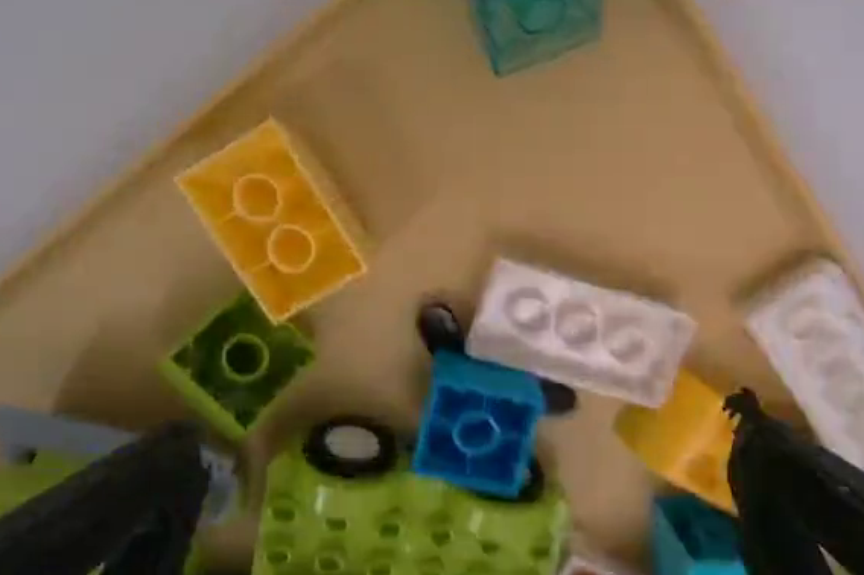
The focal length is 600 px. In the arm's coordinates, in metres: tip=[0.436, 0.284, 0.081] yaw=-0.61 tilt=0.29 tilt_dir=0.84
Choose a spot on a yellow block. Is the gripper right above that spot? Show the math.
Yellow block: at (683, 438)
Spot straight below the gripper: (455, 287)
Gap right in the image ≈ 0.072 m
Gap up in the image ≈ -0.047 m
Image right, in the arm's axes = (cos(yaw), sin(yaw)) = (cos(-0.61), sin(-0.61)) = (0.820, -0.573)
Image up, in the arm's axes = (-sin(yaw), cos(yaw)) = (0.573, 0.820)
Move = gap right × image right + gap up × image up = 0.072 × (0.820, -0.573) + (-0.047) × (0.573, 0.820) = (0.032, -0.080) m
New position = tip + move = (0.436, 0.284) + (0.032, -0.080) = (0.468, 0.204) m
Length of the move = √(0.032² + (-0.080)²) = 0.086 m
Lined up (within 0.02 m)? 0.086 ≥ 0.02, so no
